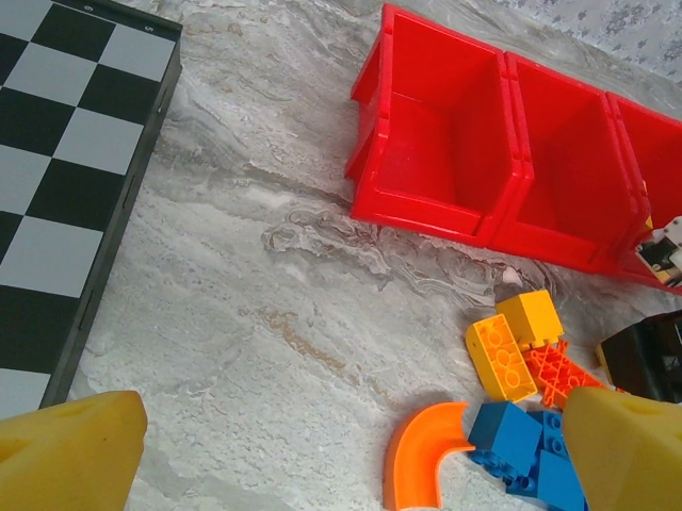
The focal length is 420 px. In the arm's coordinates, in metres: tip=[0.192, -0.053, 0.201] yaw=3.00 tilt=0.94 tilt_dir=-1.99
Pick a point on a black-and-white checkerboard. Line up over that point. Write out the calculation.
Black-and-white checkerboard: pixel (91, 68)
Where the gripper would land: (244, 437)
Offset right in the image ≈ -0.128 m
Offset up in the image ≈ 0.221 m
Image right, in the arm's axes = (cos(yaw), sin(yaw)) = (cos(3.00), sin(3.00)) = (-0.990, 0.141)
Image up, in the arm's axes = (-sin(yaw), cos(yaw)) = (-0.141, -0.990)
Move = offset right * image right + offset up * image up = -0.128 * (-0.990, 0.141) + 0.221 * (-0.141, -0.990) = (0.096, -0.237) m
New position = tip + move = (0.192, -0.053) + (0.096, -0.237) = (0.288, -0.290) m
Distance to move = sqrt(0.096^2 + (-0.237)^2) = 0.256 m
Lined up to begin with (within 0.02 m)? 0.256 >= 0.02, so no
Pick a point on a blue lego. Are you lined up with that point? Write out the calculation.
Blue lego: pixel (505, 433)
Where the gripper would land: (244, 437)
Offset right in the image ≈ 0.171 m
Offset up in the image ≈ 0.003 m
Image right, in the arm's axes = (cos(yaw), sin(yaw)) = (cos(3.00), sin(3.00)) = (-0.990, 0.141)
Image up, in the arm's axes = (-sin(yaw), cos(yaw)) = (-0.141, -0.990)
Move = offset right * image right + offset up * image up = 0.171 * (-0.990, 0.141) + 0.003 * (-0.141, -0.990) = (-0.170, 0.021) m
New position = tip + move = (0.192, -0.053) + (-0.170, 0.021) = (0.022, -0.032) m
Distance to move = sqrt((-0.170)^2 + 0.021^2) = 0.171 m
Lined up (within 0.02 m)? 0.171 >= 0.02, so no
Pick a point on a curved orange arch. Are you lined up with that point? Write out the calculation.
Curved orange arch: pixel (432, 433)
Where the gripper would land: (244, 437)
Offset right in the image ≈ 0.125 m
Offset up in the image ≈ 0.004 m
Image right, in the arm's axes = (cos(yaw), sin(yaw)) = (cos(3.00), sin(3.00)) = (-0.990, 0.141)
Image up, in the arm's axes = (-sin(yaw), cos(yaw)) = (-0.141, -0.990)
Move = offset right * image right + offset up * image up = 0.125 * (-0.990, 0.141) + 0.004 * (-0.141, -0.990) = (-0.124, 0.014) m
New position = tip + move = (0.192, -0.053) + (-0.124, 0.014) = (0.068, -0.039) m
Distance to move = sqrt((-0.124)^2 + 0.014^2) = 0.125 m
Lined up (within 0.02 m)? 0.125 >= 0.02, so no
